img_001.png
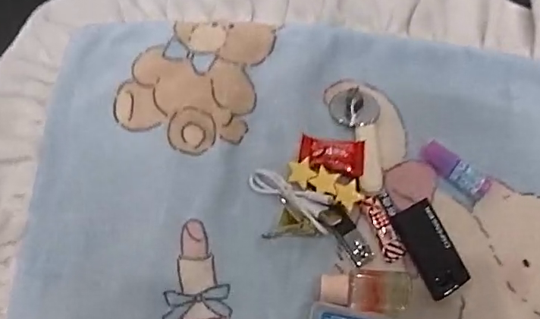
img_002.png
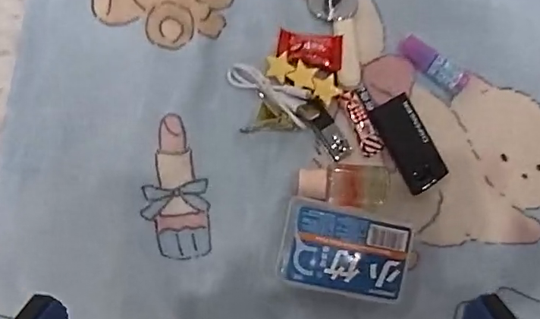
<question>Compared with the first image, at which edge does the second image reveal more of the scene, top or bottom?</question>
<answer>Bottom</answer>
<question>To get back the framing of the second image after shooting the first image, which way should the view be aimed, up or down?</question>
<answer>Down</answer>
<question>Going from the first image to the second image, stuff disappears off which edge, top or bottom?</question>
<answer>Top</answer>
